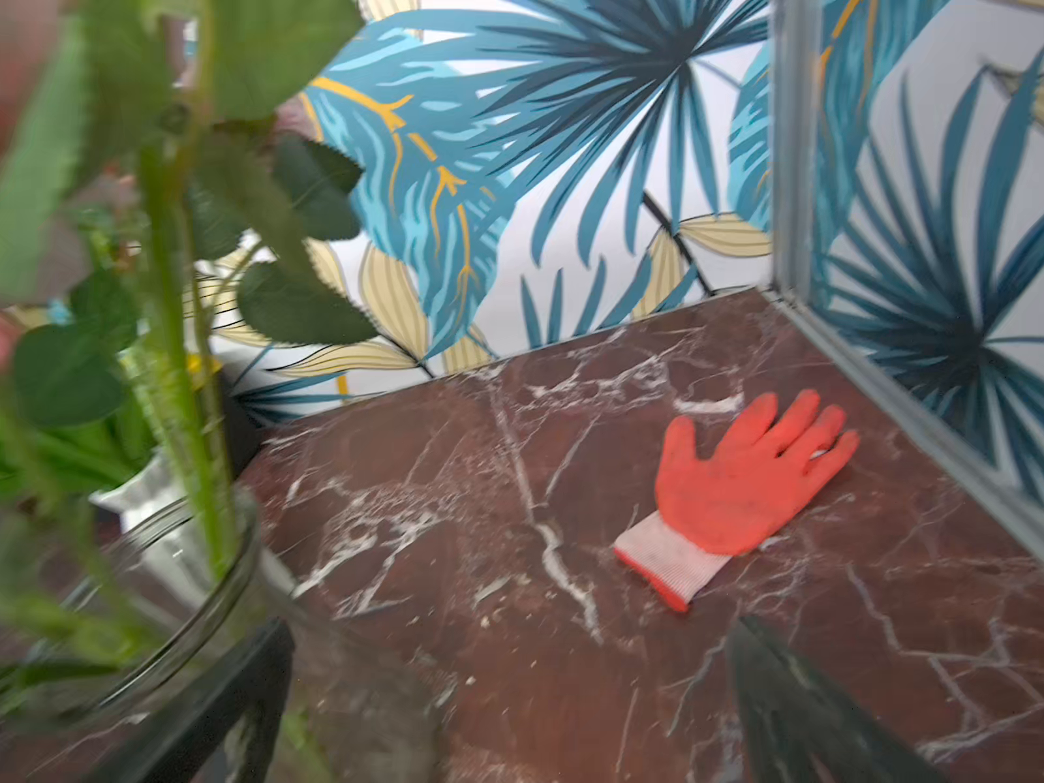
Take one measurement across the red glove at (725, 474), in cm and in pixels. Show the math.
True size ≈ 22.1 cm
Opposite edges: (629, 564), (815, 392)
Apparent size = √((815 - 629)² + (564 - 392)²) = 253 px
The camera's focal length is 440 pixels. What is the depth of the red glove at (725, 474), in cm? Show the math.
Depth = focal length × true size / apparent size = 440 × 22.1 / 253 = 38.4 cm
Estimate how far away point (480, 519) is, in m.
0.440
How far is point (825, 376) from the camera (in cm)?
43.4
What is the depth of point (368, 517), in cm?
49.5
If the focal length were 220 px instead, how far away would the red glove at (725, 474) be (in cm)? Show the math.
Depth = focal length × true size / apparent size = 220 × 22.1 / 253 = 19.2 cm
